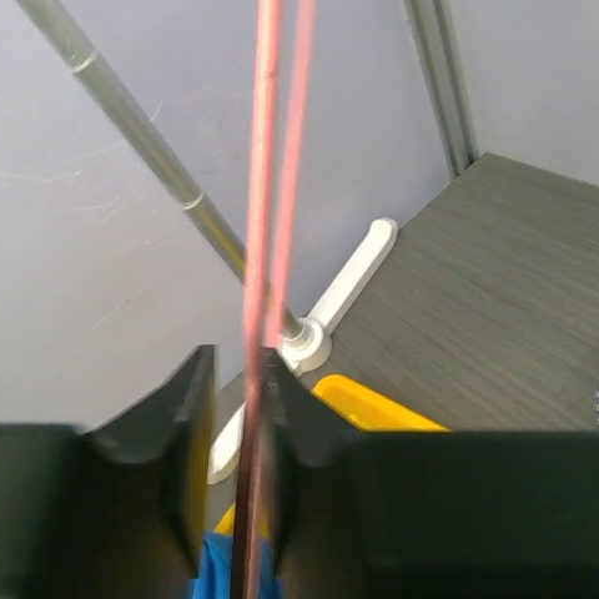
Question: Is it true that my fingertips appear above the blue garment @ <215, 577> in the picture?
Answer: Yes

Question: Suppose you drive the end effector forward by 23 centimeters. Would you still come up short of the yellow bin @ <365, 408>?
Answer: No

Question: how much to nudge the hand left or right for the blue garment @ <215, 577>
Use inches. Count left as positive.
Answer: 0.7

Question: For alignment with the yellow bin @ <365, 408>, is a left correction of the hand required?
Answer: No

